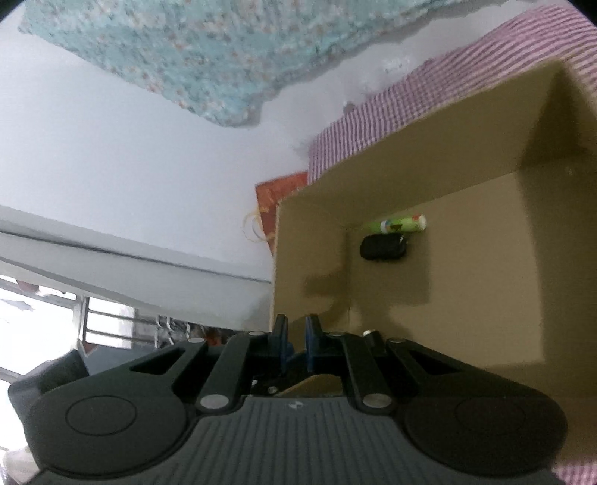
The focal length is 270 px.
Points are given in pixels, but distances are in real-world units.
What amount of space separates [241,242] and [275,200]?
175 millimetres

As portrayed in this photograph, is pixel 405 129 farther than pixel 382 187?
No

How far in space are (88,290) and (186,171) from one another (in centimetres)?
52.5

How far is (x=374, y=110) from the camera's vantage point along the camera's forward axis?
35.9 cm

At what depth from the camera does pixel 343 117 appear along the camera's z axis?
0.417m

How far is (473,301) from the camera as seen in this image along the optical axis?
209 mm

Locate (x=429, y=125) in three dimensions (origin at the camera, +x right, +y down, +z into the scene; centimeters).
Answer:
(9.5, -9.2, 16.7)

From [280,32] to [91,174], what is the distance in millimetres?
686

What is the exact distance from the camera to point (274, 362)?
0.090 m

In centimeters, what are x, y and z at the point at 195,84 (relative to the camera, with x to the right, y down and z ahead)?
(-35.7, -60.0, 80.6)

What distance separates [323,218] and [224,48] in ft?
2.323

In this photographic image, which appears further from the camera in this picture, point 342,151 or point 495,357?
point 342,151

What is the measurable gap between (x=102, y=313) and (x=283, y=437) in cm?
223.1

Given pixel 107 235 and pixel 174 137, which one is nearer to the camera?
pixel 107 235

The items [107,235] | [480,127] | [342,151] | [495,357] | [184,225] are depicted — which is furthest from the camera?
[184,225]

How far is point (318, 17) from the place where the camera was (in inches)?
21.49

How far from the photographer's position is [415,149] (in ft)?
0.642

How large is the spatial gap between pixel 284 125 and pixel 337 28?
50.6 centimetres

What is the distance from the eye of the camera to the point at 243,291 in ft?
3.451

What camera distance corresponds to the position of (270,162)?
104.0cm

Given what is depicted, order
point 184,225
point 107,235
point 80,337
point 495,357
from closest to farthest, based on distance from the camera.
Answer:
point 495,357 < point 107,235 < point 184,225 < point 80,337

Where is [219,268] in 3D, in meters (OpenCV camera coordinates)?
(-0.268, 0.050, 0.948)

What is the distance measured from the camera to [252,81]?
2.624ft
